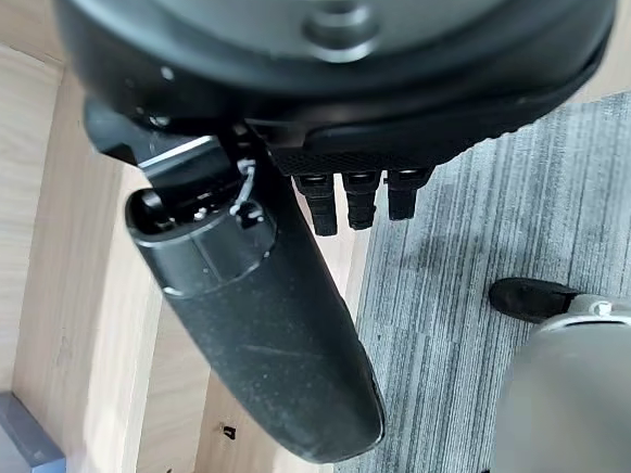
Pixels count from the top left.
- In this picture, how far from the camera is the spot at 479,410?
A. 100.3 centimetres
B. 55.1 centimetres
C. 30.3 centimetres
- B. 55.1 centimetres
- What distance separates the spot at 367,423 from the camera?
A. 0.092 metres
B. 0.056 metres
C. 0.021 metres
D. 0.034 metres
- A. 0.092 metres
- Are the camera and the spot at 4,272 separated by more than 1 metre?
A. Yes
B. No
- B. No
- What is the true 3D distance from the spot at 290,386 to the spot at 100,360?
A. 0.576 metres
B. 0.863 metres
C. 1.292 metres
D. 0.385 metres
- D. 0.385 metres
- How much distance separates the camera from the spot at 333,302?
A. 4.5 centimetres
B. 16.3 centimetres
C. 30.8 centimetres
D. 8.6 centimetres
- D. 8.6 centimetres
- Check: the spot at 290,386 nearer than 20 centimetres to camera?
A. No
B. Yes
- B. Yes
